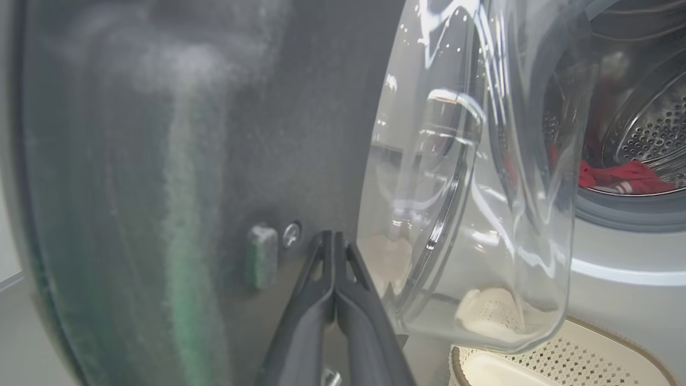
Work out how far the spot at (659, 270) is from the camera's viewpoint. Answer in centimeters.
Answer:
~40.9 centimeters
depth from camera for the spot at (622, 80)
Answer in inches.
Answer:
~22.6 inches
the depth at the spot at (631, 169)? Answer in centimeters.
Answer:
~45.0 centimeters
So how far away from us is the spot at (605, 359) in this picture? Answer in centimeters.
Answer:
~46.0 centimeters
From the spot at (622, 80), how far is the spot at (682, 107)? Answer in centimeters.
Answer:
~10.5 centimeters
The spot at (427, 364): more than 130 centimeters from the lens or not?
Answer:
no
